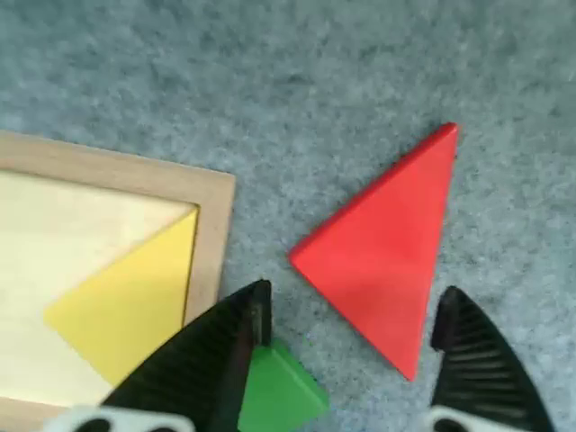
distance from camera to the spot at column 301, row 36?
12.2 cm
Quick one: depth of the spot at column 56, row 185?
13.4 cm
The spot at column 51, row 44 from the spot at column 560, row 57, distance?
15.4 cm
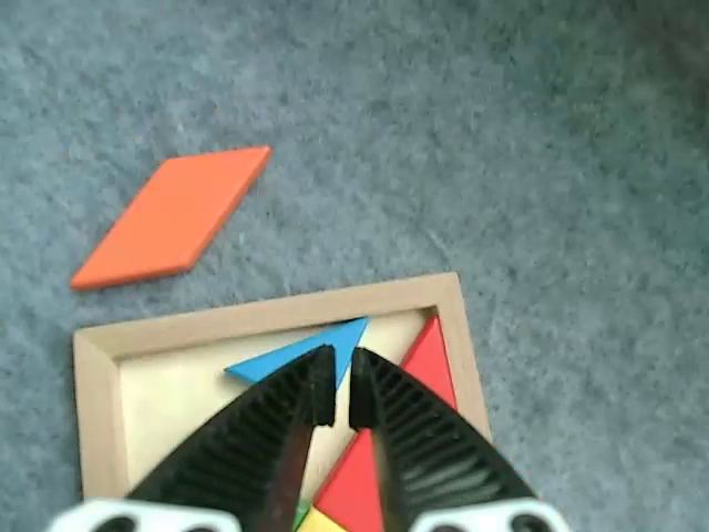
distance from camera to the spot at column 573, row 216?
19.2 cm
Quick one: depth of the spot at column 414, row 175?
18.5 cm
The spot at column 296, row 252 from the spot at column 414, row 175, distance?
5.3 cm
